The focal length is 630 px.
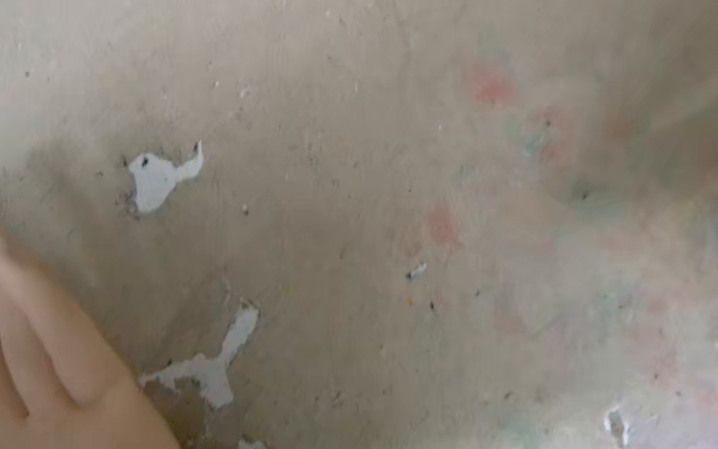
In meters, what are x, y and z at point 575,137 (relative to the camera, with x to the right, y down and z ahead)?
(0.070, -0.027, 0.200)

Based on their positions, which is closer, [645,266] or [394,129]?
[645,266]

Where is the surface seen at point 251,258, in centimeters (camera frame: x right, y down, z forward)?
(-3.7, 1.0, 22.2)

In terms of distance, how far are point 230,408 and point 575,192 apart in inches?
5.14

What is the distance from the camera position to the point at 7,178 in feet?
0.82

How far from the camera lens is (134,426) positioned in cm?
18.6

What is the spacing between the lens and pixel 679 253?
7.44 inches

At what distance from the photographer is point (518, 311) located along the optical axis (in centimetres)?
19.8

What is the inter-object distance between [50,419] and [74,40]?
0.14 metres

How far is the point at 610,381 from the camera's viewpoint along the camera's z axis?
0.19 m

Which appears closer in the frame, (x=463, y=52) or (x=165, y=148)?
(x=463, y=52)

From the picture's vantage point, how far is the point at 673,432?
18.4 centimetres

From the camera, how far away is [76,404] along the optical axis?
0.19 meters

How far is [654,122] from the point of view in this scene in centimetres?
19.4

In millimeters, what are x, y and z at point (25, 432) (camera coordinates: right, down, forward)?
(-95, 54, 191)

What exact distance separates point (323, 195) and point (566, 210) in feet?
0.26

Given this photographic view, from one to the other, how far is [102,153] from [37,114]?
35 mm

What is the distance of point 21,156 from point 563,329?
210mm

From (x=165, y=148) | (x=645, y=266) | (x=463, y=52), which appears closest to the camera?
(x=645, y=266)

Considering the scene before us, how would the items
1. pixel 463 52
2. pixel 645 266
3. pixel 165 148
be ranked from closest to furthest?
pixel 645 266
pixel 463 52
pixel 165 148

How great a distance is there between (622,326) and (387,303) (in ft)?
0.24

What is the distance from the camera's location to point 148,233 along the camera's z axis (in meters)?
0.23

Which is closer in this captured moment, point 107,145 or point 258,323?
point 258,323
